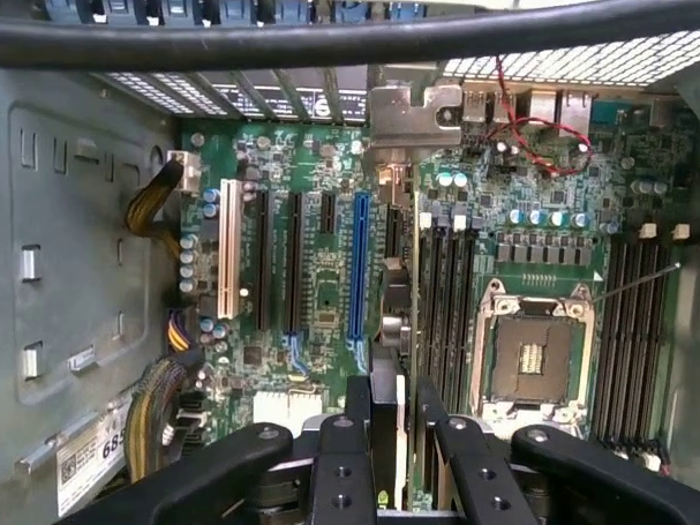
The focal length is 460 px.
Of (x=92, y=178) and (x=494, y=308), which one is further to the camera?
(x=494, y=308)

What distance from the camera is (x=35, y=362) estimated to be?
0.573ft

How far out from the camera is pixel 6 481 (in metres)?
0.165

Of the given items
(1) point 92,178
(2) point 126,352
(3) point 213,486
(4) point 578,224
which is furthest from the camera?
(4) point 578,224

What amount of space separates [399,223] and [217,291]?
124 millimetres

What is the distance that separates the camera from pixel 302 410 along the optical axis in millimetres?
292

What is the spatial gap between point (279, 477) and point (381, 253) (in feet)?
0.661

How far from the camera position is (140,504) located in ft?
0.251

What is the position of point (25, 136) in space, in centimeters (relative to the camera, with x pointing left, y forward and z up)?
(11.9, 16.6, 4.6)

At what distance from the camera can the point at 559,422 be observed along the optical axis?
0.951ft

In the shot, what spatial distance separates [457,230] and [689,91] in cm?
13.4

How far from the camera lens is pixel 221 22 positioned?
0.529ft

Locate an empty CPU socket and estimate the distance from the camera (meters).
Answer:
(529,357), 0.290 meters

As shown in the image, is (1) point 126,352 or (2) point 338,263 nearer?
(1) point 126,352

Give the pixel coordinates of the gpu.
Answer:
(391, 322)

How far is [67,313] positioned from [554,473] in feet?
0.642

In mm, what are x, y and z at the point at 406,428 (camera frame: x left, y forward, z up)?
(-17, 136, -50)

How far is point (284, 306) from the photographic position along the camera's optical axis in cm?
29.2

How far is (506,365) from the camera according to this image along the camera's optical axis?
29.1 centimetres
